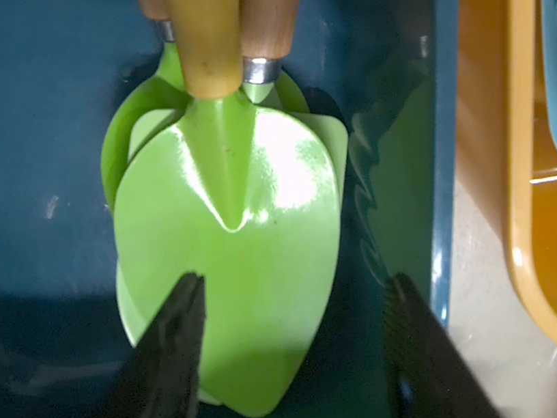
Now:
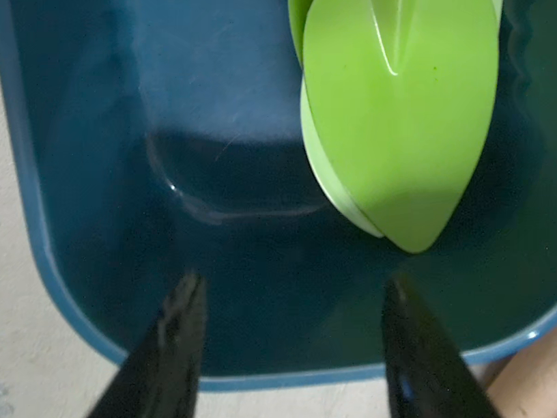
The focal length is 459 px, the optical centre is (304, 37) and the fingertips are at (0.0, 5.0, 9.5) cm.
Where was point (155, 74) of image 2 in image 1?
out of view
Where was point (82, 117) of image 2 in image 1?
out of view
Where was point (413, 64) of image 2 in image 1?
[250, 221]
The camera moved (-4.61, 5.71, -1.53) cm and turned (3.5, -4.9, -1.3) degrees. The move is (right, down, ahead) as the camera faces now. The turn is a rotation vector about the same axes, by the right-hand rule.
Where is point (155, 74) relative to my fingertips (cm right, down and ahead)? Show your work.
Match in image 1: out of view, so can't triangulate
Depth by eye: about 17.3 cm
Right of the camera = (x - centre x) * depth / focal length = (155 - 304) * 17.3 / 459 = -5.6 cm
Down from the camera = (y - centre y) * depth / focal length = (74 - 37) * 17.3 / 459 = 1.4 cm
From the fingertips = (right, down, depth) - fingertips = (-5.6, 1.4, 17.3) - (0.0, 5.0, 9.5) = (-5.6, -3.6, 7.8) cm
Is that point where the fingertips would close? no
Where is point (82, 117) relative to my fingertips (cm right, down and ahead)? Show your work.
Match in image 1: out of view, so can't triangulate
Depth by eye: about 13.9 cm
Right of the camera = (x - centre x) * depth / focal length = (82 - 304) * 13.9 / 459 = -6.7 cm
Down from the camera = (y - centre y) * depth / focal length = (117 - 37) * 13.9 / 459 = 2.4 cm
From the fingertips = (right, down, depth) - fingertips = (-6.7, 2.4, 13.9) - (0.0, 5.0, 9.5) = (-6.7, -2.6, 4.4) cm
Is that point where the fingertips would close? no
